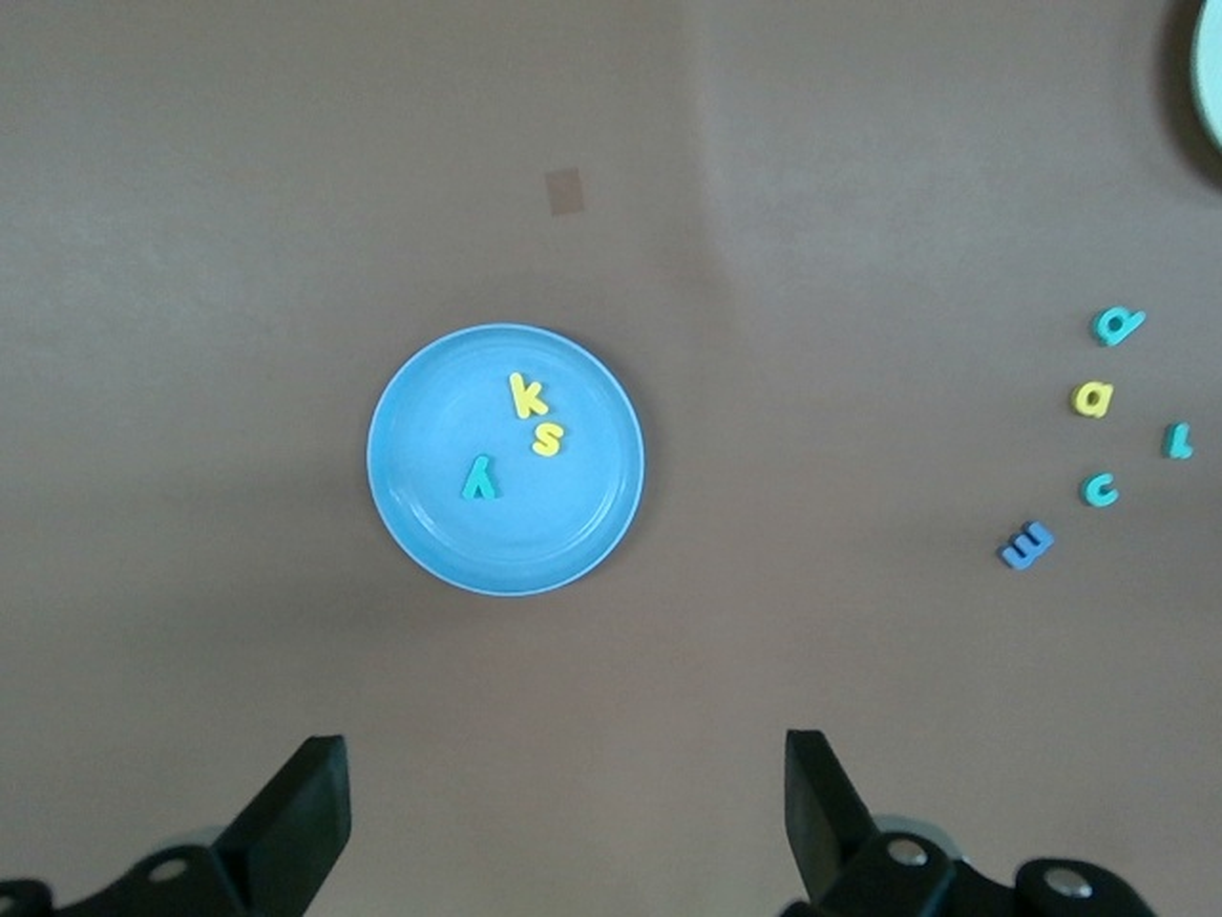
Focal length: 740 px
[request] What is the Euclidean distance between the blue plate at column 503, row 516 and the yellow letter at column 548, row 434, in centimeters? Leave out the unit.
[reply] 7.2
[request] 30 cm: is the blue plate at column 503, row 516 wider than that? Reply YES or NO.
[reply] NO
[request] Please report the distance between the lens and the blue plate at column 503, row 516. [centimeters] Leave out the unit.
[reply] 55.5
